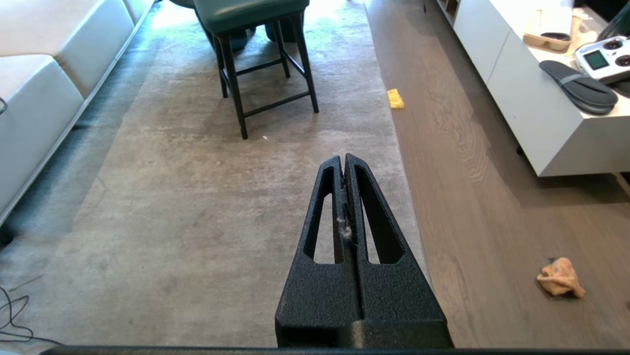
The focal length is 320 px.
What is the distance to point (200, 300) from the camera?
3.619 feet

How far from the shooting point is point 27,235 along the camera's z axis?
1.30m

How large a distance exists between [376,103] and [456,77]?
1.741 feet

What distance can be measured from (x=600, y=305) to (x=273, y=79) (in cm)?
175.5

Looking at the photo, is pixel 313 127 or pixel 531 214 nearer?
pixel 531 214

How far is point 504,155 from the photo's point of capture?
1.43 meters

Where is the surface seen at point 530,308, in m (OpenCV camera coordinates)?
(0.700, 0.403, 1.023)

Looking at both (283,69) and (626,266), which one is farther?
(283,69)

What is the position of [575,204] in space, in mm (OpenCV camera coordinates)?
(1037, 79, 1256)

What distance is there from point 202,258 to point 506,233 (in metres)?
1.15

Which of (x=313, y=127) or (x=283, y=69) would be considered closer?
(x=313, y=127)

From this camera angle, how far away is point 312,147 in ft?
4.95

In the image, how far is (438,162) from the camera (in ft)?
4.66

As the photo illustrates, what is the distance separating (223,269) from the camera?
3.820ft

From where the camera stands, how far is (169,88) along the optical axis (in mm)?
1880

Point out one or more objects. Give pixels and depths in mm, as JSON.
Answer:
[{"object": "cloth", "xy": [559, 278], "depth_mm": 1010}]

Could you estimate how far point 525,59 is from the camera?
4.061 ft

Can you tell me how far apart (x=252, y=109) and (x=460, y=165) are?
106.9 cm
